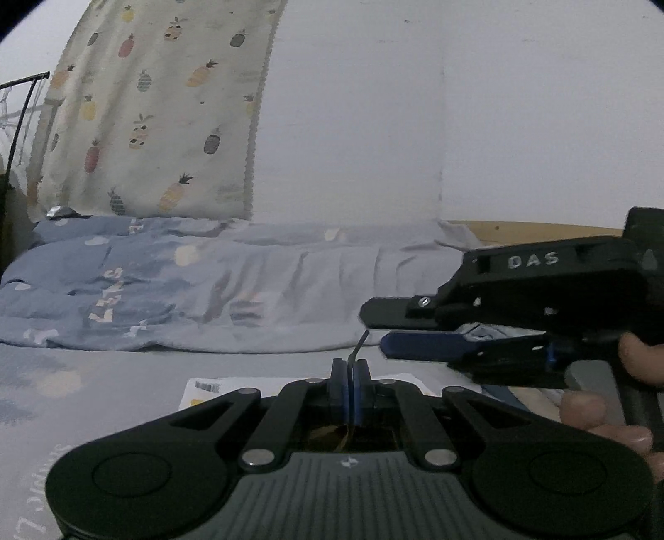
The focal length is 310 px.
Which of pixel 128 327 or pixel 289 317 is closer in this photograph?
pixel 128 327

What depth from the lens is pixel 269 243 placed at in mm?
1060

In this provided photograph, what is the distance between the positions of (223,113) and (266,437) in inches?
56.02

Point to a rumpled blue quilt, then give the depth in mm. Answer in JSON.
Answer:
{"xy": [208, 291], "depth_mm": 706}

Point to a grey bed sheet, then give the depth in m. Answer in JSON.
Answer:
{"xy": [125, 374], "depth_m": 0.369}

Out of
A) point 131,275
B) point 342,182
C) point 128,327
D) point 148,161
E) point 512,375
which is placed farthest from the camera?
point 342,182

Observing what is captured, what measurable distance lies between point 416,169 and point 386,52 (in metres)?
0.731

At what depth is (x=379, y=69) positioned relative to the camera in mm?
1368

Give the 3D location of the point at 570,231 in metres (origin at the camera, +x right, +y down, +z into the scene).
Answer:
(0.819, -0.221, 0.917)

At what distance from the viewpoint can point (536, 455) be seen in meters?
0.053

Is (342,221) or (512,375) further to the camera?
(342,221)

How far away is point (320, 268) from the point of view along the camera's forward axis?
0.920m

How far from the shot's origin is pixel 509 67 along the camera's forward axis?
1.094 m

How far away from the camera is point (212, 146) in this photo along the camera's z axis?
1.121 meters

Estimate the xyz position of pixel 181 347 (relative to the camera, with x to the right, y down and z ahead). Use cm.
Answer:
(-30.7, 10.2, 50.3)

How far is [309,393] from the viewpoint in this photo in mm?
95

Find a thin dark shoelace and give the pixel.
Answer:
(360, 343)

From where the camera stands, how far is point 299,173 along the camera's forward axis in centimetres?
130.4

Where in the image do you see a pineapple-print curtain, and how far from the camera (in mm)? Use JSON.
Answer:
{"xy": [166, 125], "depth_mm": 1013}

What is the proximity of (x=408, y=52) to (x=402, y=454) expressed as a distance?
79.29 inches

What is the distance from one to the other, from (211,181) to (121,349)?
0.912 meters
